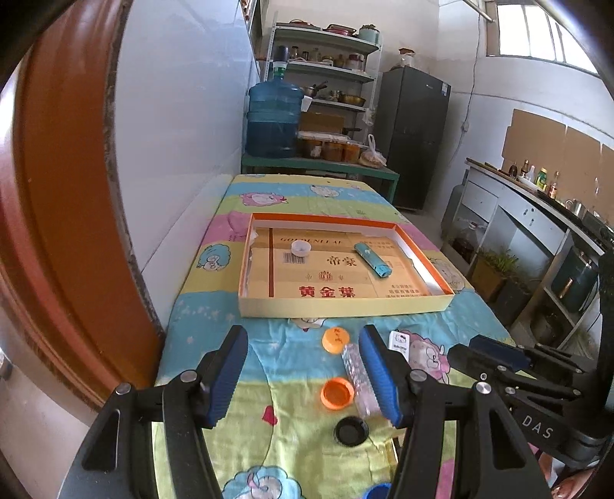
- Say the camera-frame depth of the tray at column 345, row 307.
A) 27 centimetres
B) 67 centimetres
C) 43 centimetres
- A
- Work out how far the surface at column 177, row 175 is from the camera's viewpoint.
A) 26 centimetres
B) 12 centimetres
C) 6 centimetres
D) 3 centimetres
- A
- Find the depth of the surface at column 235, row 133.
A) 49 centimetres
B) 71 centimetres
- B
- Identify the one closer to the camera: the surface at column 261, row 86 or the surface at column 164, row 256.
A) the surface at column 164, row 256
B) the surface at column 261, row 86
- A
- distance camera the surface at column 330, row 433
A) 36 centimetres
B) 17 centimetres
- B
